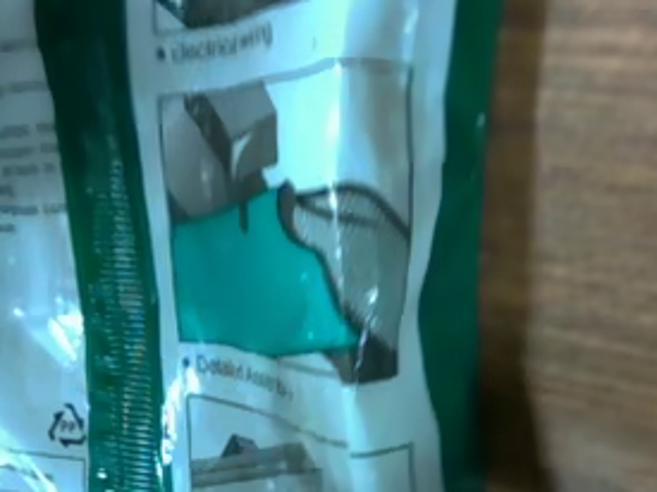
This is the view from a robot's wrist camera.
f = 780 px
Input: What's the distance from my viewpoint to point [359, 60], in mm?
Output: 91 mm.
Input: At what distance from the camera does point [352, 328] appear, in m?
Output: 0.092 m.
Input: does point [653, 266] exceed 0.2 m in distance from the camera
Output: No.
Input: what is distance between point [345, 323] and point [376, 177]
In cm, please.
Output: 1.8 cm.
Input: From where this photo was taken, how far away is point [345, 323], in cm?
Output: 9.2 cm.
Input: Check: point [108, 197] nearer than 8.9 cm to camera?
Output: No.
